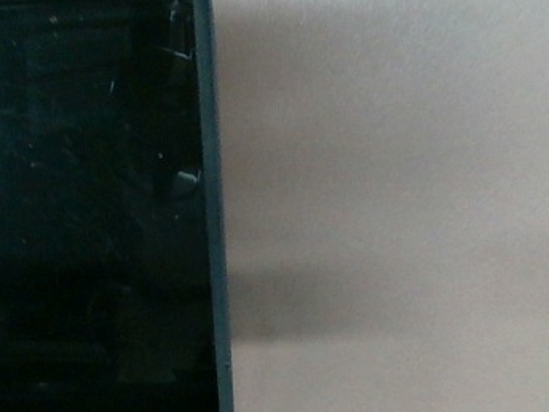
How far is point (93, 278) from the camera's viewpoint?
0.836 feet

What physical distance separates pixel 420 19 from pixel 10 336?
0.211 m

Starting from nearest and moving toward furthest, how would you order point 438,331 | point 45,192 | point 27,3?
point 27,3 → point 45,192 → point 438,331

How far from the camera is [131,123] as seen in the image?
0.235 metres

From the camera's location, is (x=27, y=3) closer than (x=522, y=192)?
Yes

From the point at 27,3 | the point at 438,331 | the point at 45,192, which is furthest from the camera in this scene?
the point at 438,331

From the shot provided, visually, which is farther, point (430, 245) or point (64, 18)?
point (430, 245)

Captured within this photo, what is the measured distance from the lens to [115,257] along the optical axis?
0.252 m

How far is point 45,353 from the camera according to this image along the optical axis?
0.869 ft

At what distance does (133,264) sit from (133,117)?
6.1 cm

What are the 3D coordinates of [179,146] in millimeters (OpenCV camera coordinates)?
(-37, -23, 238)

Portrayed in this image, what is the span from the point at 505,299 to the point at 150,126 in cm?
16.0

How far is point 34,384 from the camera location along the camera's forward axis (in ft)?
0.883

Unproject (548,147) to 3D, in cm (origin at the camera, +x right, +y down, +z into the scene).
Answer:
(10.2, -2.2, 24.0)

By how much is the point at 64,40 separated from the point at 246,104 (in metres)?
0.070

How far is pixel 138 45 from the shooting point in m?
0.225

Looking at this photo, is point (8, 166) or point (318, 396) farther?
point (318, 396)

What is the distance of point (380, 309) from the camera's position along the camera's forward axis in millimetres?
260

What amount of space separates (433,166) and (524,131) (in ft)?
0.115

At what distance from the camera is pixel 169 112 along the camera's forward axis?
23.4 centimetres

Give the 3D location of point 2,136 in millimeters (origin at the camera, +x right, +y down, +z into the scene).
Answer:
(-106, -27, 236)

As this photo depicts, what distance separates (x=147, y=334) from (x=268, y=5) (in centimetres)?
14.2

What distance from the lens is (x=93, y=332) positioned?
26.2cm
